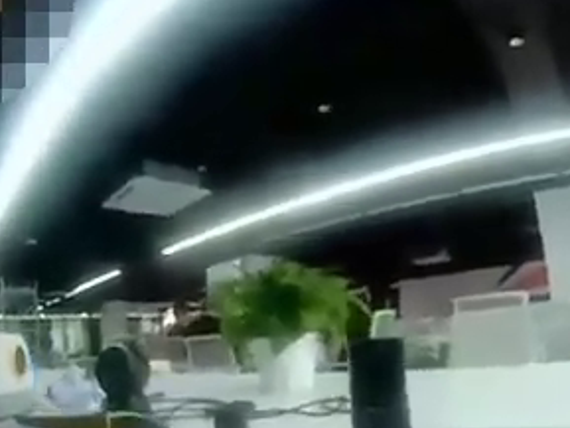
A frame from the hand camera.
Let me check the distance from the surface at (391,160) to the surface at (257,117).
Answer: ~5.0 ft
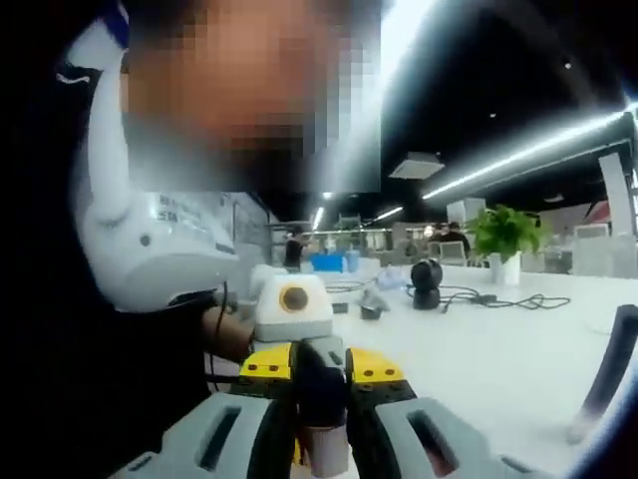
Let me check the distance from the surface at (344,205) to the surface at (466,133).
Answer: ~13.3 ft
